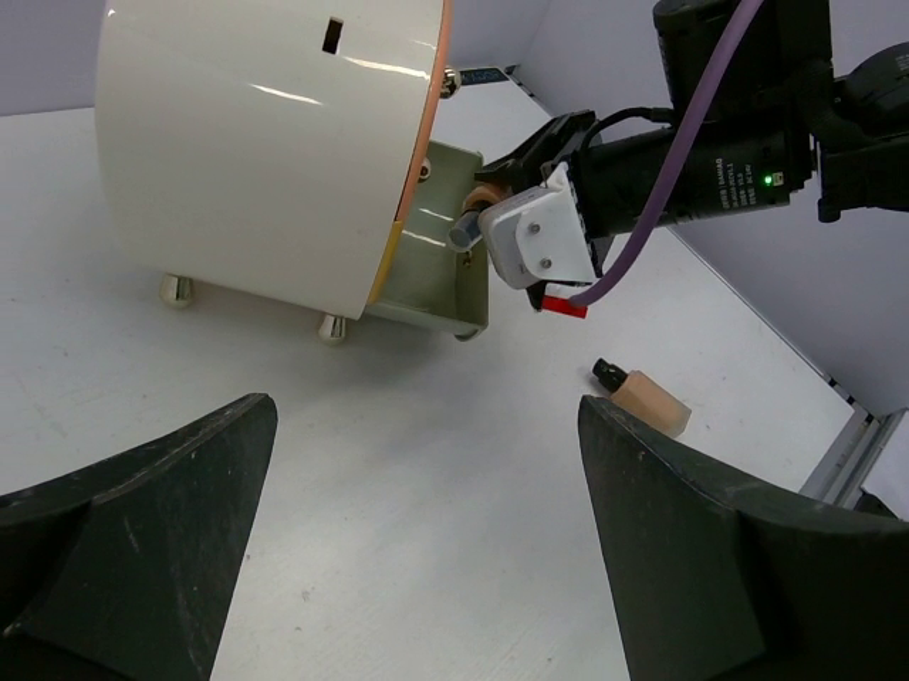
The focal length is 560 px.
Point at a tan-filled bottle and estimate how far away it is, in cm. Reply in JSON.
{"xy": [635, 393], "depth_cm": 52.4}
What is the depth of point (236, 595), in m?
0.346
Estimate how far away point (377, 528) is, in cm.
40.0
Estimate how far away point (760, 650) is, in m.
0.067
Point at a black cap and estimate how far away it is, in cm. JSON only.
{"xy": [611, 375], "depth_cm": 53.5}
